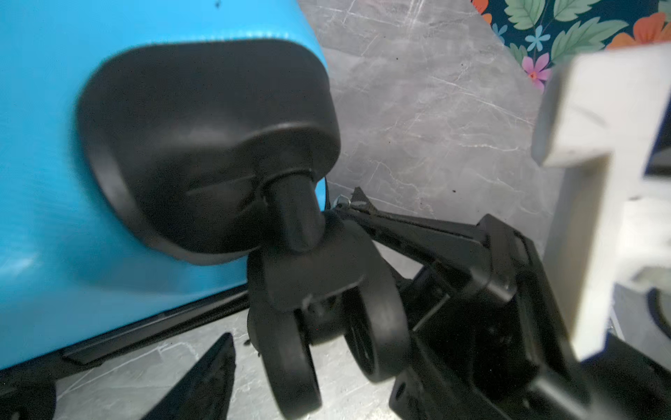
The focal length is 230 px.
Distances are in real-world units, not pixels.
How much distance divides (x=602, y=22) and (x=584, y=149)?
0.405 meters

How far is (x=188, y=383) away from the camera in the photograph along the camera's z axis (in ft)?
0.218

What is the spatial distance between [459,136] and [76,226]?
37.4 cm

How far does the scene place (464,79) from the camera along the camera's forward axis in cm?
35.2

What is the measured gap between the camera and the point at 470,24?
1.271ft

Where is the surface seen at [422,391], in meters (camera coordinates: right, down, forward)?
(0.033, 0.056, 0.078)

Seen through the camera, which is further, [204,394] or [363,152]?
[363,152]

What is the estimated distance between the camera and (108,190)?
0.059 m

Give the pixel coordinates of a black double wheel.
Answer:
(327,327)

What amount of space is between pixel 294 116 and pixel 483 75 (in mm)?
421

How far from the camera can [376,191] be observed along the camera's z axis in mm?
288

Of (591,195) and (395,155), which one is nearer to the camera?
(591,195)

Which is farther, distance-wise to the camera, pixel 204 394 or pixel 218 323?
pixel 218 323

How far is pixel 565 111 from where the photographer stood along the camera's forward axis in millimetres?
66

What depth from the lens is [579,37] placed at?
31.1 cm

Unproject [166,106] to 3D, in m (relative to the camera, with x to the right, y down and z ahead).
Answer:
(-0.039, -0.024, 0.058)

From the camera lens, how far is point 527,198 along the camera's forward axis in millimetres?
301

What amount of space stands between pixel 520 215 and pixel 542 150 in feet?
0.922
